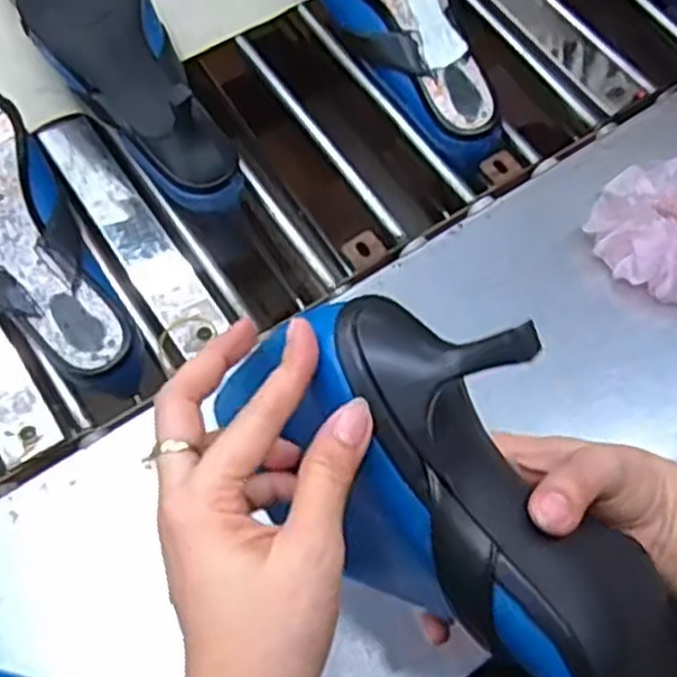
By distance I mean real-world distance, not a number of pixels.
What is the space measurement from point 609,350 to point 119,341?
32.8cm

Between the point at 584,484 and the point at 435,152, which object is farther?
the point at 435,152

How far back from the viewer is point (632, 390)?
544mm

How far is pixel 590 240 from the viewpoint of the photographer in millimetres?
595

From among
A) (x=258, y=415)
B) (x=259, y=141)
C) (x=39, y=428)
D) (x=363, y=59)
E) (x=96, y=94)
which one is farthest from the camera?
(x=259, y=141)

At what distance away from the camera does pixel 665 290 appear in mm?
558

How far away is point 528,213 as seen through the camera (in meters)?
0.60

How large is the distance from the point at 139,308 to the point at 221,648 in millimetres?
372

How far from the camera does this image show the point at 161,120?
629mm

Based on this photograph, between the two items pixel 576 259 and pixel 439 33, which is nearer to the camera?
pixel 576 259

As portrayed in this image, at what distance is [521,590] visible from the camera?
0.31 metres

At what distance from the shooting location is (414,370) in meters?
0.32

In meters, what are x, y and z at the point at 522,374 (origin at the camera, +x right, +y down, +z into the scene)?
(0.125, 0.025, 0.562)

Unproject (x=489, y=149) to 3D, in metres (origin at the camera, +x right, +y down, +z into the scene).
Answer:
(0.120, -0.150, 0.665)

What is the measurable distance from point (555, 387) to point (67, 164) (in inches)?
16.14

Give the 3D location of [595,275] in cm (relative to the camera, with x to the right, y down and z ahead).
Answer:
(18.2, -4.5, 58.6)

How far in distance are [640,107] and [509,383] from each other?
282 millimetres

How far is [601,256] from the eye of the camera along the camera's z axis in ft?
1.90

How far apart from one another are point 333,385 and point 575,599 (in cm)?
12.2

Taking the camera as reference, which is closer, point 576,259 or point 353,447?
point 353,447

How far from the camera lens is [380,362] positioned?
32.0cm

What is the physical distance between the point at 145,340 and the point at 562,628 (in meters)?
0.38

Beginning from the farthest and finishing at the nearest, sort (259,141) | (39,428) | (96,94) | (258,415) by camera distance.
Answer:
(259,141)
(96,94)
(39,428)
(258,415)
